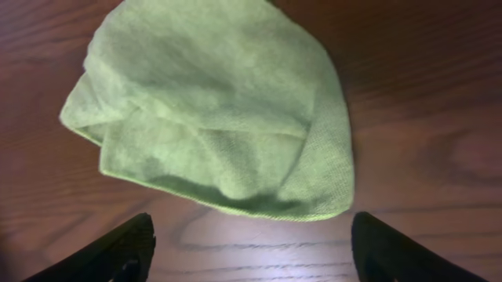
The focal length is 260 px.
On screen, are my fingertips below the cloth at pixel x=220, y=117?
yes

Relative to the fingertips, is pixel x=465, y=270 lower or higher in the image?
lower

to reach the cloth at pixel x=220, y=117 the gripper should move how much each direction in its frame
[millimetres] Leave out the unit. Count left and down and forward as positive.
+24, -2, +122

